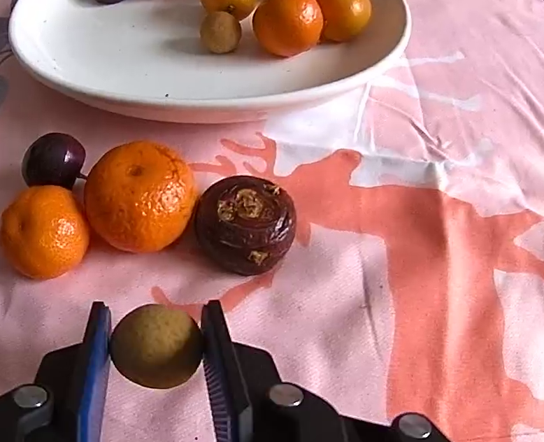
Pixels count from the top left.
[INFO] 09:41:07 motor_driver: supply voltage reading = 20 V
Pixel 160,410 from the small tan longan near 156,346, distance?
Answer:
47 millimeters
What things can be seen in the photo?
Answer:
There is a white plate, some orange citrus fruits, small tan round fruits, dark purple round items, a patterned pink cloth and a black gripper.
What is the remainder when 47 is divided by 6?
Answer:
The remainder is 5, because 6 times 7 is 42 and 47 minus 42 is 5.
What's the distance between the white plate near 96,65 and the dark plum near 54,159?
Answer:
91 millimeters
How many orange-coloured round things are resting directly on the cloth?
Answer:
Two
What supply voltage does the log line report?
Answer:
The log line reports a supply voltage of 20 V.
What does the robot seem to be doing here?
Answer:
Moving fruit with a gripper
